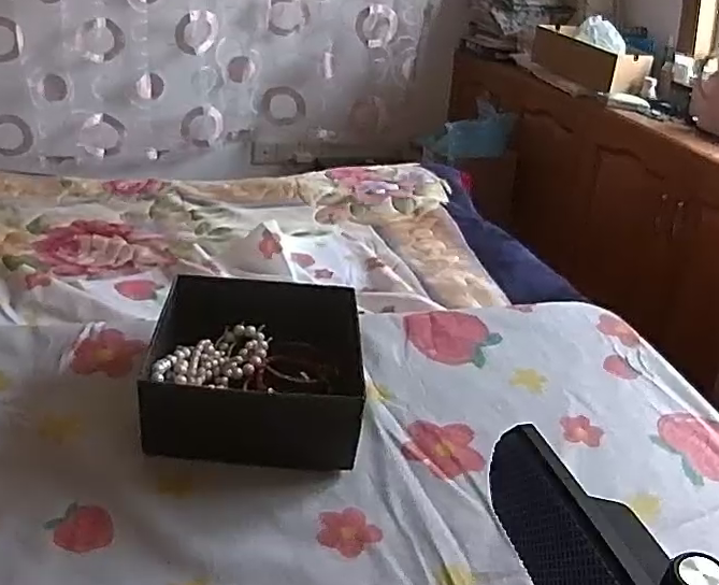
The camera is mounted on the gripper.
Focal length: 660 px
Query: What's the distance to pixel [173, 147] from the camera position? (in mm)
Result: 2129 millimetres
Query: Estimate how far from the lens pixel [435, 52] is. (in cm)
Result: 230 centimetres
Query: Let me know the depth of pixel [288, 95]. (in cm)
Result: 218 centimetres
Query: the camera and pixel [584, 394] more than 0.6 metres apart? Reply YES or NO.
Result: NO
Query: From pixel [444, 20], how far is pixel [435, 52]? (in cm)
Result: 12 centimetres
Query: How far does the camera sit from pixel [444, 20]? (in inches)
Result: 89 inches
